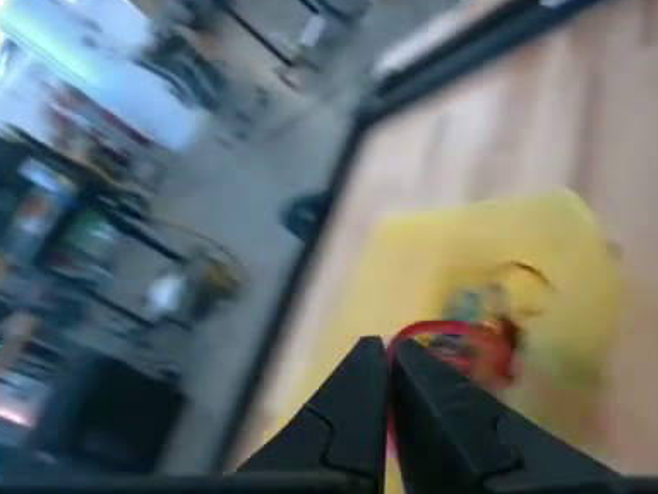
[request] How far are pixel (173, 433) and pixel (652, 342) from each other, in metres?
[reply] Approx. 2.768 metres
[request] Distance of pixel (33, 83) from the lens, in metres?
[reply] Approx. 4.288 metres
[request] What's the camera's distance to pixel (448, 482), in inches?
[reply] Approx. 2.6 inches
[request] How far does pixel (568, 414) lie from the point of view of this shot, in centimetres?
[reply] Approx. 28.7 centimetres
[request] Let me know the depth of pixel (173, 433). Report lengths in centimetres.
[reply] Approx. 273.9 centimetres
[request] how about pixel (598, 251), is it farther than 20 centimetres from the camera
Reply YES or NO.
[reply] YES
